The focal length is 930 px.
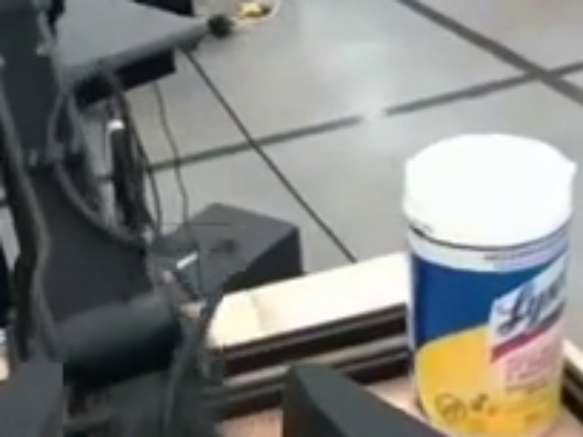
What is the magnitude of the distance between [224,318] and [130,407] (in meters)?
0.492

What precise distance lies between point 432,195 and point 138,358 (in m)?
0.291

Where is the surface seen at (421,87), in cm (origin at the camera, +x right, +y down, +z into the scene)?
(45.3, -48.3, 363.6)

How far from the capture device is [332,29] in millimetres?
4301

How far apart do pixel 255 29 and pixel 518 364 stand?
12.696 ft

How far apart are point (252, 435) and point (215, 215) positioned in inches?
65.08

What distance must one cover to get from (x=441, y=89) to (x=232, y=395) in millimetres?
2921

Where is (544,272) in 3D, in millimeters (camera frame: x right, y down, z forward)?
(162, 37, 668)

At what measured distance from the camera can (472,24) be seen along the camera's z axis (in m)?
4.147

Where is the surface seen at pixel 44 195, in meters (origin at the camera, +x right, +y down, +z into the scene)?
(-0.123, -0.011, 0.451)

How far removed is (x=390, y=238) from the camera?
8.966 ft

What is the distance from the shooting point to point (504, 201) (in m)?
0.646

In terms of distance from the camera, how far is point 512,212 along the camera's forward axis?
2.120ft

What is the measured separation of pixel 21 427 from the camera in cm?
8.3

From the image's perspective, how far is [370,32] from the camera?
4198 mm

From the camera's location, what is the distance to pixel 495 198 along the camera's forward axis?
2.124 feet

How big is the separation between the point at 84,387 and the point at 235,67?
3655 millimetres

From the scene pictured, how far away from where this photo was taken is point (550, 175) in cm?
66.5
